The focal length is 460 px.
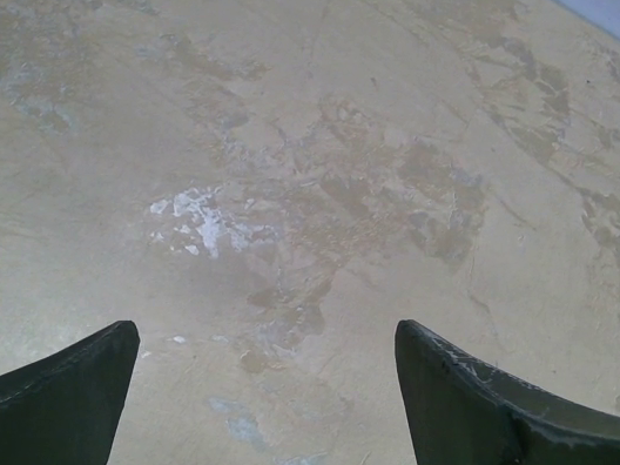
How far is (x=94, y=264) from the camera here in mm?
248

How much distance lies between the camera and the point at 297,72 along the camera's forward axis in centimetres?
33.0

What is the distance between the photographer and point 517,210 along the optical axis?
349 mm

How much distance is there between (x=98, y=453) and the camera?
0.372 ft

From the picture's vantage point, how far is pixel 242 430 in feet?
0.800

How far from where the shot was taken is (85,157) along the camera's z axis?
266mm

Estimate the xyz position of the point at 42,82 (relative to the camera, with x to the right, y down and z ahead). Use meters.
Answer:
(-0.162, -0.091, 0.272)

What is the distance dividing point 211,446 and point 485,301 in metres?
0.202

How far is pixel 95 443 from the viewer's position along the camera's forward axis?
0.111m

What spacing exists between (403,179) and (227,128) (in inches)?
4.99

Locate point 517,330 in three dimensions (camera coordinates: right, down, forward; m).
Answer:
(0.142, 0.068, 0.316)

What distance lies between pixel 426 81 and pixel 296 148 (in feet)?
0.420

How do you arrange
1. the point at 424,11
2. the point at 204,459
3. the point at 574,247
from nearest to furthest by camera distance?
the point at 204,459 < the point at 574,247 < the point at 424,11

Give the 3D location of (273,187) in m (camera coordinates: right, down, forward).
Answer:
(-0.024, -0.029, 0.295)

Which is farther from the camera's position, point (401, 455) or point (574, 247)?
point (574, 247)

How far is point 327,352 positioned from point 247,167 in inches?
4.98

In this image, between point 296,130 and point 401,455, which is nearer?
point 401,455

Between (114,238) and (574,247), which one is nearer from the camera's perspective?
(114,238)

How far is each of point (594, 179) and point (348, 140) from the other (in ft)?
0.709

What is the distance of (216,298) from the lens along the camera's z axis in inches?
10.32

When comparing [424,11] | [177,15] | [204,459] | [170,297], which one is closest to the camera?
[204,459]

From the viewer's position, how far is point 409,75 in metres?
0.359

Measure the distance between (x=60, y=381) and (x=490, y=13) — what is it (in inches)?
17.32
